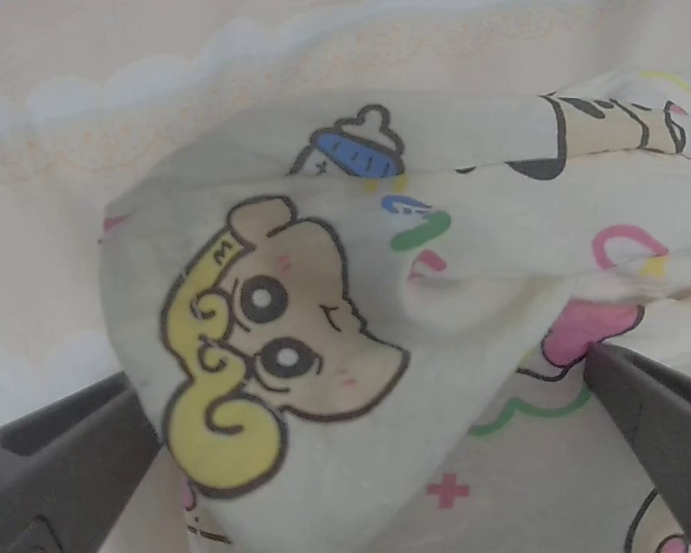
<question>Can you tell me whether the spot at pixel (x=556, y=268) or the spot at pixel (x=247, y=62) is closer to the camera?</question>
<answer>the spot at pixel (x=556, y=268)</answer>
<question>What's the camera depth reading for the spot at pixel (x=522, y=474), in m?</question>
<answer>0.077 metres</answer>
<question>From the camera, how far is the spot at pixel (x=455, y=253), in m?</question>
<answer>0.077 metres</answer>
<question>From the viewpoint of this shot, is the spot at pixel (x=545, y=205) under 0.033 metres away? Return a boolean.</question>
<answer>false</answer>
<question>How far from the camera would you say the spot at pixel (x=57, y=358) is, in m?</question>
<answer>0.084 metres</answer>
